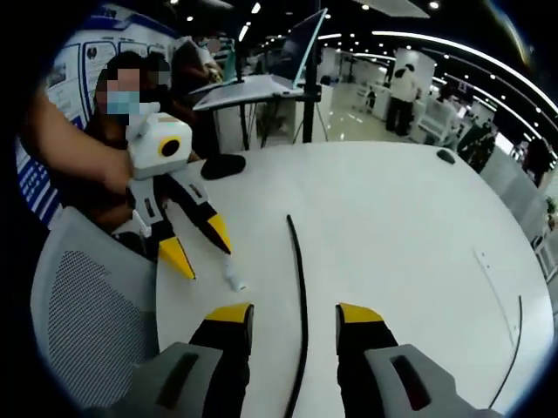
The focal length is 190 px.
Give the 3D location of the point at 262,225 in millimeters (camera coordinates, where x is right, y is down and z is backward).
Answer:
(-38, 13, -284)

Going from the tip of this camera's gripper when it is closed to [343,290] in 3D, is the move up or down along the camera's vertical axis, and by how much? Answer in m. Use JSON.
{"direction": "down", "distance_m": 0.032}

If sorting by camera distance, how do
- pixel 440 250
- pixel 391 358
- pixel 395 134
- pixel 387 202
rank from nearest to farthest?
pixel 391 358 → pixel 440 250 → pixel 387 202 → pixel 395 134

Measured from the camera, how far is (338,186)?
0.354 m

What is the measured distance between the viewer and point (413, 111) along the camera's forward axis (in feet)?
7.130

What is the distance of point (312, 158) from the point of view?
0.424m

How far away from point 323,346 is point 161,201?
0.268 meters

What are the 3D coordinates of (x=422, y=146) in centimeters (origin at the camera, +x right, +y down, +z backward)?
(57.2, -29.7, -58.5)

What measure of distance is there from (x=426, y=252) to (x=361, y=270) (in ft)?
0.459

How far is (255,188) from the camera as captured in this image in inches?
13.52

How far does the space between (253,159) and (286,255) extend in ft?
0.870

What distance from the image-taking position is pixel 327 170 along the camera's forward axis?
0.393 metres

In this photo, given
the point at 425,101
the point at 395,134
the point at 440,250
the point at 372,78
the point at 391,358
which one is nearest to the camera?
the point at 391,358

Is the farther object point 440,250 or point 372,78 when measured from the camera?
point 372,78

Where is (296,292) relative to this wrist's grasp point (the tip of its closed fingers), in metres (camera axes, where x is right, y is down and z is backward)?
(0.008, 0.031, -0.087)

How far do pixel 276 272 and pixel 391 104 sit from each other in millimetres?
3585

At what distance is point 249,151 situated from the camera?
1.456 feet

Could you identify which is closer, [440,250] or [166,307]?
[166,307]

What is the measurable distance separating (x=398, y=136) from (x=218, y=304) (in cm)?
361.5

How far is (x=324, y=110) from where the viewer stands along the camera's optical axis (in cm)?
166.1

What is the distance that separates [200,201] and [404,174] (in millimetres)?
473

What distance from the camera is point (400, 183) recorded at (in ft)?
1.247

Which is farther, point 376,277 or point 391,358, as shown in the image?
point 376,277

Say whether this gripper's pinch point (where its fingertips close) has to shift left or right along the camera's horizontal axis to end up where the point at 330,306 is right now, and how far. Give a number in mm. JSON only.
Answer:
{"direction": "right", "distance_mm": 49}

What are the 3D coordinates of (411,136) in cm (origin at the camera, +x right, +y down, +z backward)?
(208.3, -135.8, -237.4)

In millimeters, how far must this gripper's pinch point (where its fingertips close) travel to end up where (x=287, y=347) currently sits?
91

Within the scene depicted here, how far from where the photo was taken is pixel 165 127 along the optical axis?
147 mm
